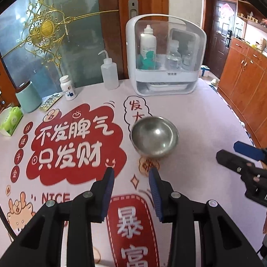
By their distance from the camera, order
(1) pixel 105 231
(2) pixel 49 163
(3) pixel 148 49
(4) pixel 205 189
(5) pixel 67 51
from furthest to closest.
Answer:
(5) pixel 67 51
(3) pixel 148 49
(2) pixel 49 163
(4) pixel 205 189
(1) pixel 105 231

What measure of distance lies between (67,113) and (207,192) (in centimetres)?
51.1

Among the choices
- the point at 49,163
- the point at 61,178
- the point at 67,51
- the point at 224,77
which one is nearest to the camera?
the point at 61,178

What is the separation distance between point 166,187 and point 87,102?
0.440 m

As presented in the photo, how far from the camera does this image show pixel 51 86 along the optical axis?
50.7cm

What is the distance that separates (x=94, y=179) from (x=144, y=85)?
0.334 m

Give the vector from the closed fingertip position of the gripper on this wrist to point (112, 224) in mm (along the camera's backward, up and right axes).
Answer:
(-85, -151, -40)

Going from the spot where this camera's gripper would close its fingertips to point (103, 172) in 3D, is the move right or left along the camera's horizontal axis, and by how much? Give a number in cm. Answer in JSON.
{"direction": "left", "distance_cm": 6.8}

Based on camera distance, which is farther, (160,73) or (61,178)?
(160,73)

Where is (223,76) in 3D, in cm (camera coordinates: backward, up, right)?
(-149.7, 94.0, 145.8)

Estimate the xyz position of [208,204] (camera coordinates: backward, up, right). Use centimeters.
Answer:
(-6.2, -4.6, 5.0)

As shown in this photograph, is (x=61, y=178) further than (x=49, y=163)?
No

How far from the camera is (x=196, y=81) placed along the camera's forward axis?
16.17 inches

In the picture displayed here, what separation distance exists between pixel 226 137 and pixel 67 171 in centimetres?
49.5

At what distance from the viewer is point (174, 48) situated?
1.117 ft

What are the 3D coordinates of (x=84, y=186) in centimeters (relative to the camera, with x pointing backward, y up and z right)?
(-26.5, -12.5, -11.6)

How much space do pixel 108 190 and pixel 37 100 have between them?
0.592 m

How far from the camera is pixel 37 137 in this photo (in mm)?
358

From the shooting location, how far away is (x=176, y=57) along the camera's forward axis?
1.178 ft

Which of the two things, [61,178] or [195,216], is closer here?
[195,216]

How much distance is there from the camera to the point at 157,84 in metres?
0.407

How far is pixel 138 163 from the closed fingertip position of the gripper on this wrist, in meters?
0.176

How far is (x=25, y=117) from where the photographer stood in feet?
1.405

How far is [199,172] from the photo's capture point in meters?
0.278

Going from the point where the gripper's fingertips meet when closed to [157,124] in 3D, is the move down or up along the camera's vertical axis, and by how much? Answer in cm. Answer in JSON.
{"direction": "up", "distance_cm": 6.4}

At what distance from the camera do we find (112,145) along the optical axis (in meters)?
0.333

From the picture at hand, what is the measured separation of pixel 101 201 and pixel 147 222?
0.679 feet
